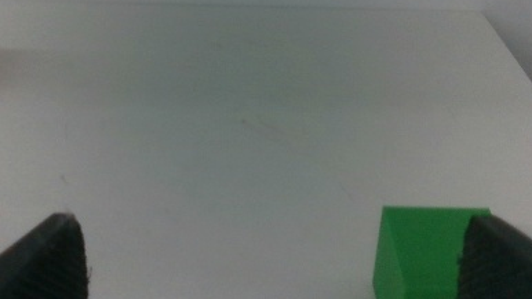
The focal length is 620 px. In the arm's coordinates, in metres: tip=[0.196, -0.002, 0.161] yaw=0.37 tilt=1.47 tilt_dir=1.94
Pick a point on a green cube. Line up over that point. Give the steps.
Green cube: at (429, 265)
Where the gripper would land: below the picture
Gap right in the picture ≈ 0.070 m
Gap up in the picture ≈ 0.106 m
Picture right, in the arm's axes = (cos(yaw), sin(yaw)) = (cos(0.37), sin(0.37)) = (0.932, 0.362)
Picture up, in the arm's axes = (-sin(yaw), cos(yaw)) = (-0.362, 0.932)
Move = gap right × picture right + gap up × picture up = 0.070 × (0.932, 0.362) + 0.106 × (-0.362, 0.932) = (0.027, 0.124) m
Goal = tip + move = (0.196, -0.002) + (0.027, 0.124) = (0.223, 0.122) m
Distance to move = √(0.027² + 0.124²) = 0.127 m
Lined up to begin with (within 0.02 m)? 0.127 ≥ 0.02, so no
